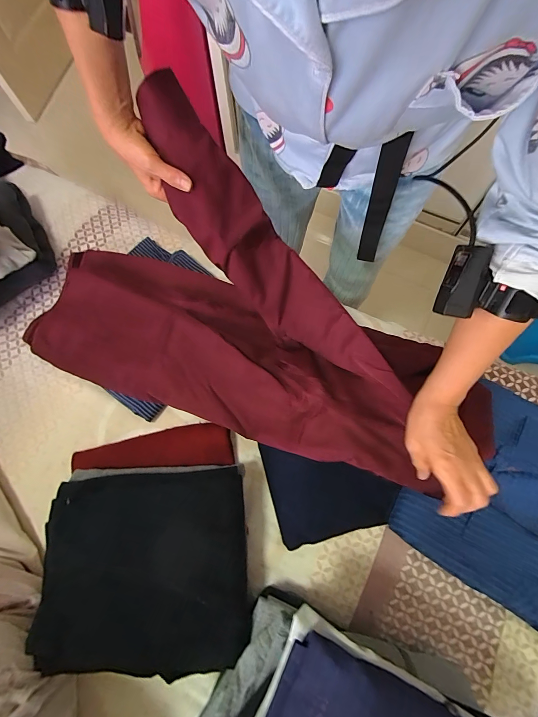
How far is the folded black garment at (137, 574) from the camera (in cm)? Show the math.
Endpoints: (29, 628), (250, 628)
Physical size: about 28.8 cm
Apparent size = 250 - 29 = 221 px
Focal length: about 320 px
Depth = focal length * physical size / apparent size = 320 * 28.8 / 221 = 41.7 cm
